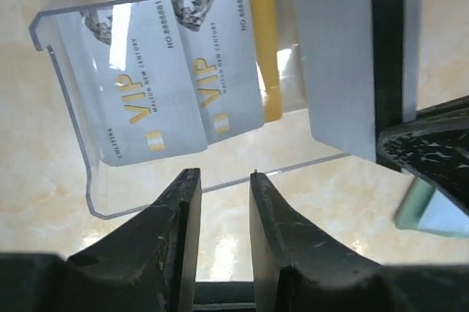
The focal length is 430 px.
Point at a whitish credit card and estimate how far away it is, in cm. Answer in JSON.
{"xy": [124, 45], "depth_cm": 20.0}
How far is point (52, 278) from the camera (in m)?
0.038
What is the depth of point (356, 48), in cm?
16.8
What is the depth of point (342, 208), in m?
0.308
